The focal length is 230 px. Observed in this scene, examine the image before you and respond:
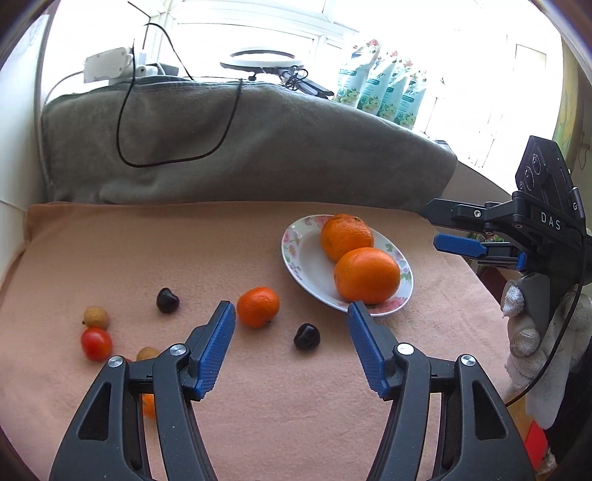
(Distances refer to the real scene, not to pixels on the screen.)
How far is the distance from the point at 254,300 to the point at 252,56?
71.6 centimetres

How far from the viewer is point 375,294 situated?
0.741 ft

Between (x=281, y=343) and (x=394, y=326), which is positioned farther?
(x=394, y=326)

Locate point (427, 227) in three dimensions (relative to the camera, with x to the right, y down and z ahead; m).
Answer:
(0.321, -0.044, 0.469)

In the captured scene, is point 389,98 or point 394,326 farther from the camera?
point 389,98

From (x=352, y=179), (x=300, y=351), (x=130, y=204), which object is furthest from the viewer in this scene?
(x=352, y=179)

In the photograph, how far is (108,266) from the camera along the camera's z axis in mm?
211

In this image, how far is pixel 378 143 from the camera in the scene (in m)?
0.346

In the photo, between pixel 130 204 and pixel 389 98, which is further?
pixel 389 98

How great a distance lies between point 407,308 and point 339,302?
0.113 metres

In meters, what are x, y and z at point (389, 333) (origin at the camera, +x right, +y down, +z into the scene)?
(0.042, 0.037, 0.086)

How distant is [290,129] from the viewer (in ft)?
0.942

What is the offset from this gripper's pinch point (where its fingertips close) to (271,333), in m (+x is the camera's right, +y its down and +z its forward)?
(-0.020, 0.051, 0.080)

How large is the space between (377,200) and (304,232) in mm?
216

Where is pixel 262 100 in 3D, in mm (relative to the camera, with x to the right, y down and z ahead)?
(-40, -199, 262)

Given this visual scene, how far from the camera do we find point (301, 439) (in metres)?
0.132

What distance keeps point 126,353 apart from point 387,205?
1.669 feet

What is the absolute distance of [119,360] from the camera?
0.199 feet

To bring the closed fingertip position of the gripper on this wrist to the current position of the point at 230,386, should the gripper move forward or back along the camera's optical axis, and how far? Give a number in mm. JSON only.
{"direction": "forward", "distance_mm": 29}

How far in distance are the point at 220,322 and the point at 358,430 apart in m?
0.159

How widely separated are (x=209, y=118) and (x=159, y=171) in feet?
0.346

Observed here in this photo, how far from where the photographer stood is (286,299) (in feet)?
0.814

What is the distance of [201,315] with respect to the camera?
208 millimetres

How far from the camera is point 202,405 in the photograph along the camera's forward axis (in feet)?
0.455

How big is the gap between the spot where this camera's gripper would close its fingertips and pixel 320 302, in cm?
13.1

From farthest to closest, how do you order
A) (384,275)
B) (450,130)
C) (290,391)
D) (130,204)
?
(450,130), (130,204), (384,275), (290,391)

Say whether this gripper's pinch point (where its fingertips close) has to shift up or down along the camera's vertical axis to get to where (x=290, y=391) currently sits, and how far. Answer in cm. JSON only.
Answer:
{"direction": "down", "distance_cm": 8.9}
